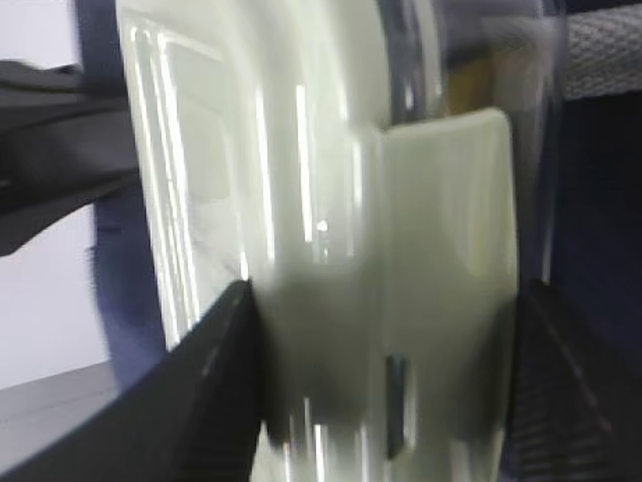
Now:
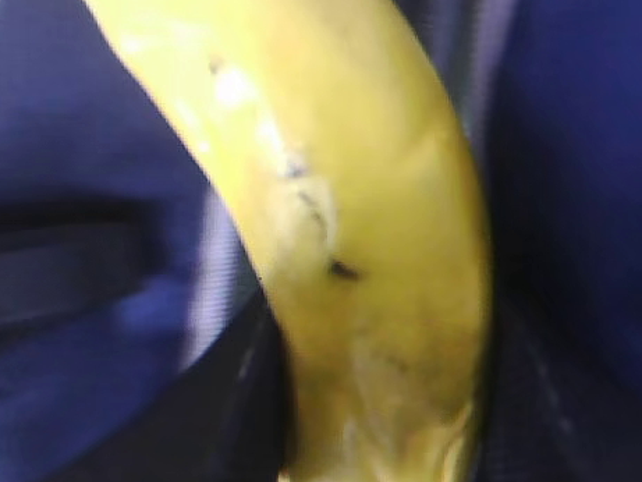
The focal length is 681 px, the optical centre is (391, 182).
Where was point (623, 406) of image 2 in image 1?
on the gripper
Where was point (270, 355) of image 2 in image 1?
on the gripper
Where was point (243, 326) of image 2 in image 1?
on the gripper
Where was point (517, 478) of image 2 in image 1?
on the gripper
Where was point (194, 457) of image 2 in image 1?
on the gripper
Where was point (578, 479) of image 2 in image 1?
on the gripper
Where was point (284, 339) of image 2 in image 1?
on the gripper
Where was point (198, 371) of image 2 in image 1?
on the gripper
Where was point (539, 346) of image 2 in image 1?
on the gripper
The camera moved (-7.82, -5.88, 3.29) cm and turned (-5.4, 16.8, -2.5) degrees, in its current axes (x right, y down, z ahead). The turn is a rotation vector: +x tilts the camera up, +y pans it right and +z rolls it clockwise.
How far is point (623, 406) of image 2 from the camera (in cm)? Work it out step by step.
In image 1: it moves with the camera, so can't triangulate
Depth ≈ 7.9 cm
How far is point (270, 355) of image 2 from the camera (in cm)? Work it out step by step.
In image 1: it moves with the camera, so can't triangulate
Depth ≈ 9.6 cm
